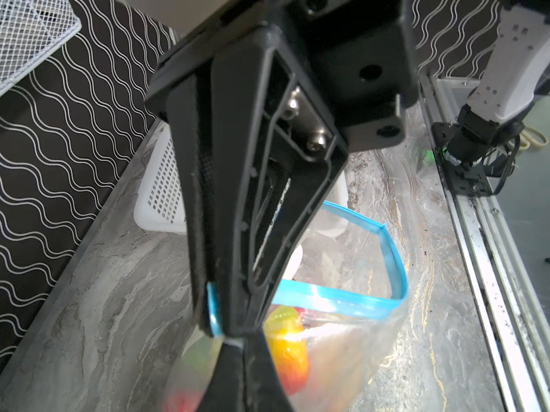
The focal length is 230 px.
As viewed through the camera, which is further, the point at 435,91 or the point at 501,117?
the point at 435,91

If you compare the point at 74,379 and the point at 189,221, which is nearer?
the point at 189,221

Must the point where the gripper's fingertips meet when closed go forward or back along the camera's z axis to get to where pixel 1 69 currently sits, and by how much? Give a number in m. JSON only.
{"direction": "forward", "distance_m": 0.098}

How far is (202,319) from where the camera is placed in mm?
72

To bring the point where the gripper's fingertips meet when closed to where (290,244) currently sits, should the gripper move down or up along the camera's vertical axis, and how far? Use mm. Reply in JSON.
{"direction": "up", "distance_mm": 32}

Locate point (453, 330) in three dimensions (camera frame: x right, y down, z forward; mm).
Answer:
(269, 177, 401)

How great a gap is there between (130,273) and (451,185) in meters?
0.665

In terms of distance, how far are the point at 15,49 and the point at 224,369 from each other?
0.354 m

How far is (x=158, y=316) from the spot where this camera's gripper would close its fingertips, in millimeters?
367

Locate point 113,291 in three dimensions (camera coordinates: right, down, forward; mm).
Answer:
(-296, 147, 397)

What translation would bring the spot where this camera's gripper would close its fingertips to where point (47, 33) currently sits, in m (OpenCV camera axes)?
(-0.256, -0.236, 0.134)

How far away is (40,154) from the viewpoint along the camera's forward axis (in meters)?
0.358

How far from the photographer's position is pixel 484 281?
0.436 metres

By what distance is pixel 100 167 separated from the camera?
1.596 feet

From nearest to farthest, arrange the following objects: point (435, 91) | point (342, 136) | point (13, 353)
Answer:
point (342, 136), point (13, 353), point (435, 91)

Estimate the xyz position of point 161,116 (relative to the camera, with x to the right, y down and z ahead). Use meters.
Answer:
(-0.053, -0.039, 0.100)

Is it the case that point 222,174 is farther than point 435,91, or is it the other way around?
point 435,91

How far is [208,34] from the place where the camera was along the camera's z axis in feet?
0.245

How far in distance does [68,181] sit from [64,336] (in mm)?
267

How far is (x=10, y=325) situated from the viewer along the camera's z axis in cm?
35.3

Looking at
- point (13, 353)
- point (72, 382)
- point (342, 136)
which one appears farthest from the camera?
point (13, 353)

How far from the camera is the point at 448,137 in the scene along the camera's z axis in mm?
584

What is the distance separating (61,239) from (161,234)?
199 mm

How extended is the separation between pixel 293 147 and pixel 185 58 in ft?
0.165

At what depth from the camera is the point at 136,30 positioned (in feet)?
1.756

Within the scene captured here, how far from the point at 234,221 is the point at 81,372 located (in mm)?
465

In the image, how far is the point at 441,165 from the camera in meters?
0.559
